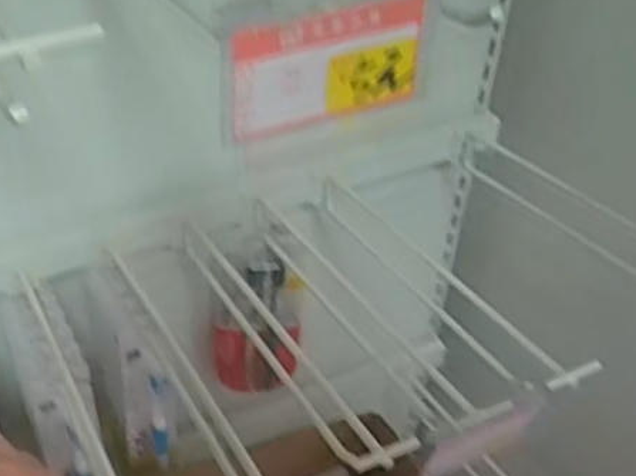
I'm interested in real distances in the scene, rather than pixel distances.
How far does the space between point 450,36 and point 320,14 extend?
53.9 centimetres

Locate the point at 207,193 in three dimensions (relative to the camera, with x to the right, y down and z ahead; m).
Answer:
(-0.090, -0.036, 0.657)

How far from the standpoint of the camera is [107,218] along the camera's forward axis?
0.62 meters

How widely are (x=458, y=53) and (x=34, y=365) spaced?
47.5 centimetres

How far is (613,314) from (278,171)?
354 mm

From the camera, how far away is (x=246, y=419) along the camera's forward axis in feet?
2.63

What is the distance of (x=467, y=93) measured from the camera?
0.80 meters

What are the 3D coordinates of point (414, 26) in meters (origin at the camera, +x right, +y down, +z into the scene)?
(0.031, -0.069, 0.274)

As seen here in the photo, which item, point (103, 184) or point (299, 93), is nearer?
point (299, 93)

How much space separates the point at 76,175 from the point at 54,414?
7.09 inches

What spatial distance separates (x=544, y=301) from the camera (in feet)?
2.88

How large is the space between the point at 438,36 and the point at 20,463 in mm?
572

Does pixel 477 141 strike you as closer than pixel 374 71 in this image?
No

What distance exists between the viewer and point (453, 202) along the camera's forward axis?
883 mm

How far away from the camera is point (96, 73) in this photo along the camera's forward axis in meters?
0.58

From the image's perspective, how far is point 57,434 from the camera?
1.783 ft

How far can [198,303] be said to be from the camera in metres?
0.77

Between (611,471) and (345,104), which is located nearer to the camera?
(345,104)

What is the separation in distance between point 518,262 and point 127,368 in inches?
17.94

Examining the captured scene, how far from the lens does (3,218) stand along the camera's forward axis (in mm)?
585

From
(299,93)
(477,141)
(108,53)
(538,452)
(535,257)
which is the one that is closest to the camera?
(299,93)

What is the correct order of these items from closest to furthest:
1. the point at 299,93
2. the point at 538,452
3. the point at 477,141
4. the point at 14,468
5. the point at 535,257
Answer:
the point at 299,93 → the point at 14,468 → the point at 477,141 → the point at 535,257 → the point at 538,452

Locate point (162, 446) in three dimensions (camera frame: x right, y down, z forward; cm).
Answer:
(-12.6, 17.0, 65.1)
